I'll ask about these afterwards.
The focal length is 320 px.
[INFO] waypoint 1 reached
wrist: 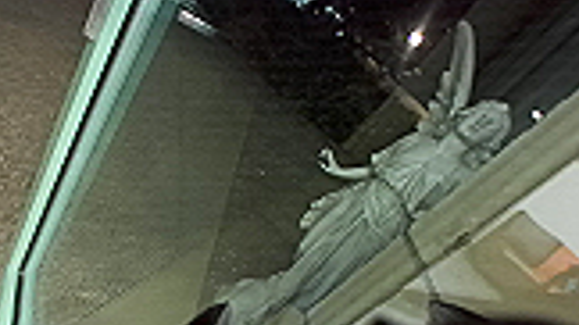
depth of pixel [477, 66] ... 20 cm
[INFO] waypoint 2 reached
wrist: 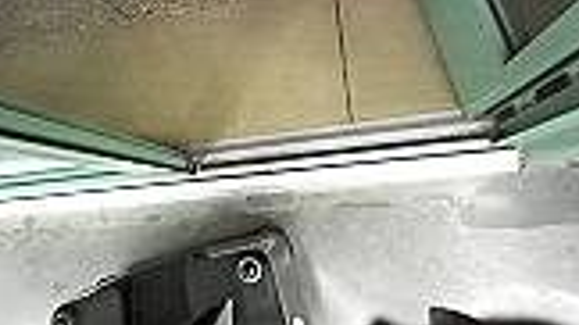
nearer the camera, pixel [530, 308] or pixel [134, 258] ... pixel [530, 308]
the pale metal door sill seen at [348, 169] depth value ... 98 cm
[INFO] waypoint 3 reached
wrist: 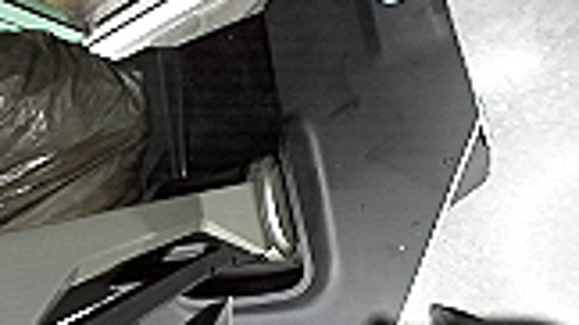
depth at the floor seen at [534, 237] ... 62 cm
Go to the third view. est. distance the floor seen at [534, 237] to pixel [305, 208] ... 50 cm
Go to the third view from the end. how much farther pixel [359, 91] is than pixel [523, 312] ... 10 cm
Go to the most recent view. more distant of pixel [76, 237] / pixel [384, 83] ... pixel [384, 83]
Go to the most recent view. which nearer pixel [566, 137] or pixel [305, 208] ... pixel [305, 208]
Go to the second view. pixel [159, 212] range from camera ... 113 cm
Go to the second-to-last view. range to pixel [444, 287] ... 90 cm
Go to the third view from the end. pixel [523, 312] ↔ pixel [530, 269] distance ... 2 cm
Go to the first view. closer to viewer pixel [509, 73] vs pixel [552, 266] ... pixel [552, 266]
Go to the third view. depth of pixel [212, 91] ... 47 cm
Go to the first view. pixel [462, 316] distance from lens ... 10 cm
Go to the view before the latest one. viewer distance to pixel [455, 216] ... 91 cm
